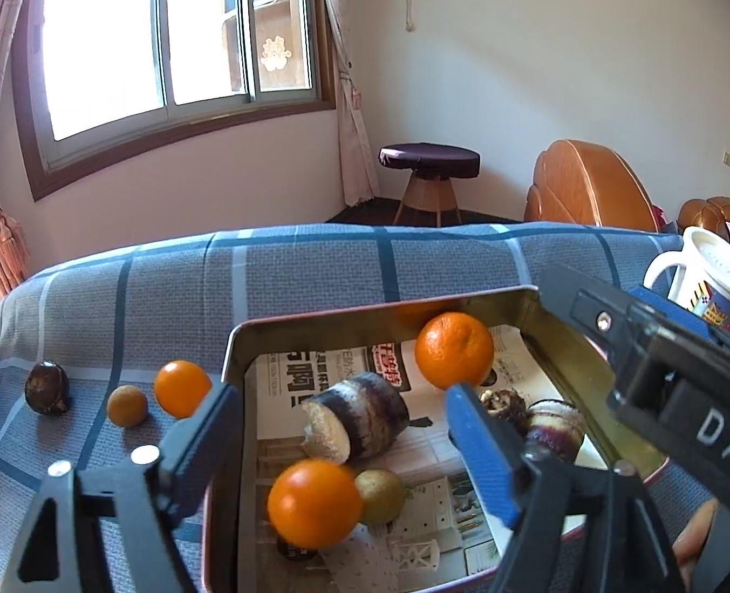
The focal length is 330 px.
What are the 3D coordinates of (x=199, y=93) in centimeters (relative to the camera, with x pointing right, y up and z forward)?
(-71.7, 91.5, 113.3)

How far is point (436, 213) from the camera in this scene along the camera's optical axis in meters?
1.903

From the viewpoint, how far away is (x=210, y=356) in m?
0.206

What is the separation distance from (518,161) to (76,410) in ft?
8.126

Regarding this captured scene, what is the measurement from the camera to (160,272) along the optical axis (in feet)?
0.716

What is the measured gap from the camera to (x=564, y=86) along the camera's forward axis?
156.4 cm

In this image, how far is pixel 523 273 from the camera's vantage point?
0.233m

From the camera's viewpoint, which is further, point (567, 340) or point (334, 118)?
point (334, 118)

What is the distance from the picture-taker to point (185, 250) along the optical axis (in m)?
0.228

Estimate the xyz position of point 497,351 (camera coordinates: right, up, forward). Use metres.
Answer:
(0.094, -0.038, 0.218)

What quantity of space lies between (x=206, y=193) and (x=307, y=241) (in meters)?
1.243

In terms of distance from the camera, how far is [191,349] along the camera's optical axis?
0.206m

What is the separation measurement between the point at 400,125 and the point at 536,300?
2.329 meters

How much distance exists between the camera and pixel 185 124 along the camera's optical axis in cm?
102.3

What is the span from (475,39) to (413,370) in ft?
7.818

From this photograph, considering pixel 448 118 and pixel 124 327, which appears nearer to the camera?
pixel 124 327

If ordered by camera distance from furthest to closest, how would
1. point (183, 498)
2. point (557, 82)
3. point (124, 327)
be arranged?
point (557, 82), point (124, 327), point (183, 498)

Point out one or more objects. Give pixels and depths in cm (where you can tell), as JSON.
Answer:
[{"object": "dark round fruit", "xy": [47, 388]}, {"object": "small greenish-brown fruit", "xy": [381, 496], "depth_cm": 12.3}, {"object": "tangerine", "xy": [454, 350], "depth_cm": 17.5}, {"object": "metal tin", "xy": [237, 342], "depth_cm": 17.2}, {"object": "small tan fruit", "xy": [128, 405], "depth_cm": 15.5}, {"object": "orange", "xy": [314, 504], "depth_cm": 9.5}]
